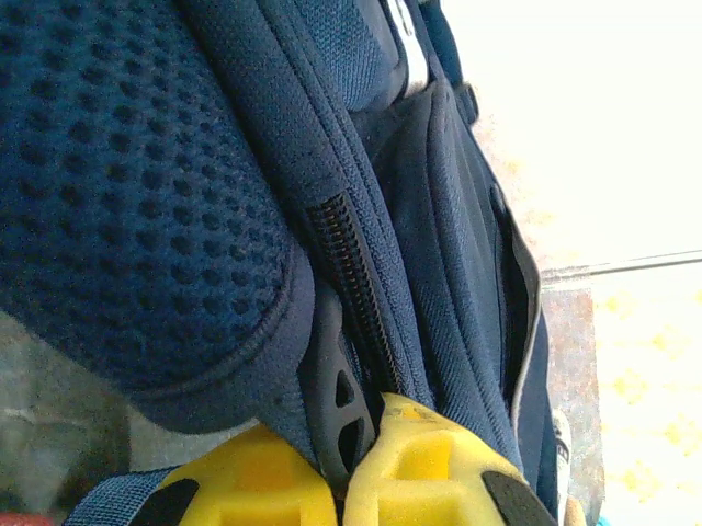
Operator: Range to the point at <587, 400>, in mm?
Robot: 615
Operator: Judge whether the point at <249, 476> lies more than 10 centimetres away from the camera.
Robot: nope
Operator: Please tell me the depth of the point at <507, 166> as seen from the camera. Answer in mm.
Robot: 513
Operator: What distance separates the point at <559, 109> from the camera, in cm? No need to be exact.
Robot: 49
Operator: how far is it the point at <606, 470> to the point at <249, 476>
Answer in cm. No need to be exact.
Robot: 80
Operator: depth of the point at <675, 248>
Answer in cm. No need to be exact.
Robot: 70
